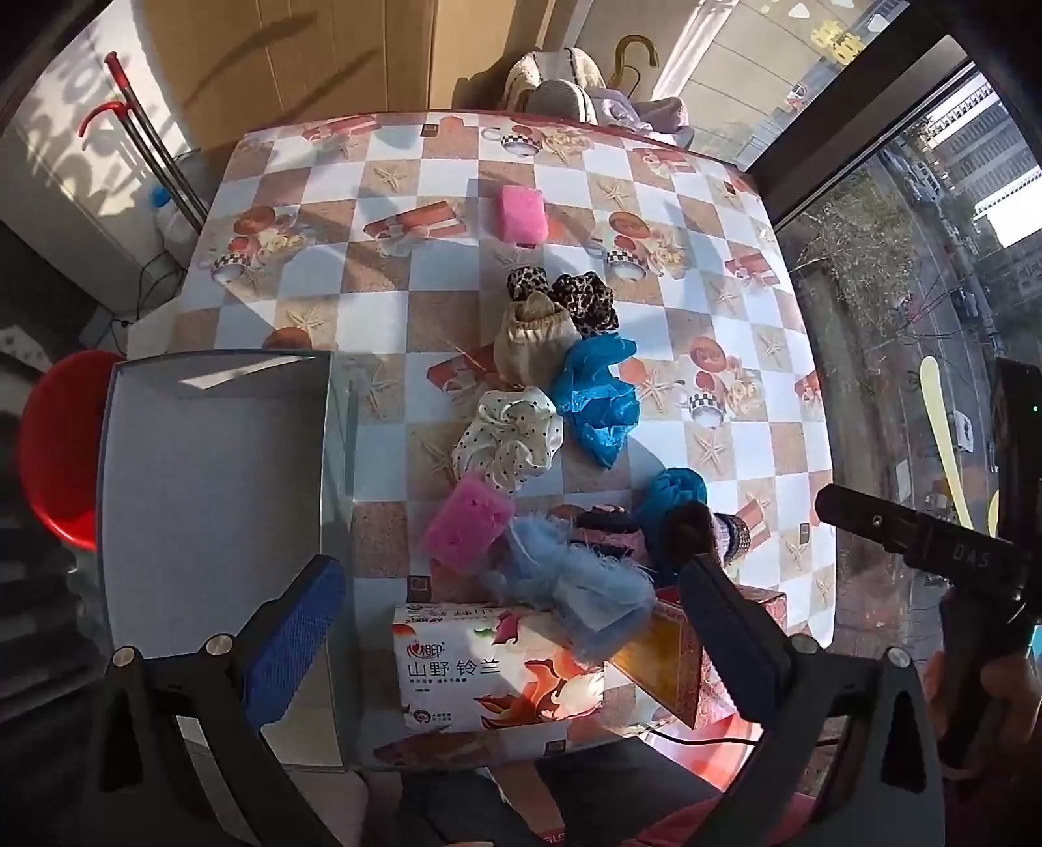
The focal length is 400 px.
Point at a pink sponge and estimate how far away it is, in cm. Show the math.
Pixel: (466, 522)
Opposite edges: (441, 506), (495, 540)
Apparent span = √((495 − 441)² + (540 − 506)²) = 64 px
True span ≈ 4.7 cm
Distance from the camera = focal length × true span / apparent span = 400 × 4.7 / 64 = 29.4 cm
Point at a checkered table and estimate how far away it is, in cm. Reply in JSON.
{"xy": [730, 365], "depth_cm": 39.6}
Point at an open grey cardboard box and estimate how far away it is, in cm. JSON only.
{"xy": [209, 496], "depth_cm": 27.8}
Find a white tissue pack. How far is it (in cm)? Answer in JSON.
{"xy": [495, 672], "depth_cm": 24.4}
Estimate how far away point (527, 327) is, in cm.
28.6
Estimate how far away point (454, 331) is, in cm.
34.4
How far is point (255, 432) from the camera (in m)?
0.295
